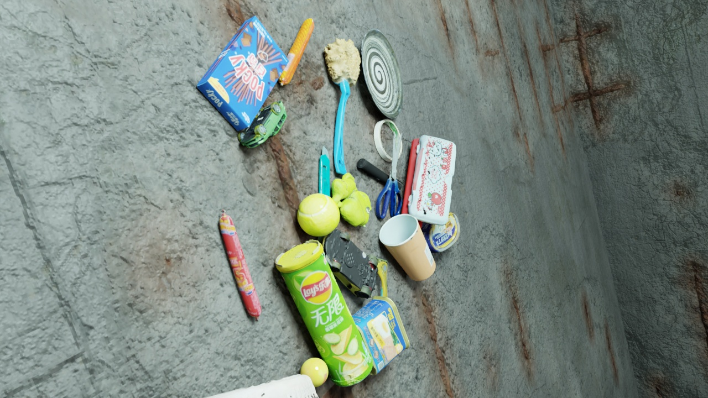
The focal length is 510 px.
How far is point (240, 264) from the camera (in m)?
0.656
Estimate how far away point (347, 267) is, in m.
0.815
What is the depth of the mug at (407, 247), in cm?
97.3
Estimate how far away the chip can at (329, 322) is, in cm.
74.9
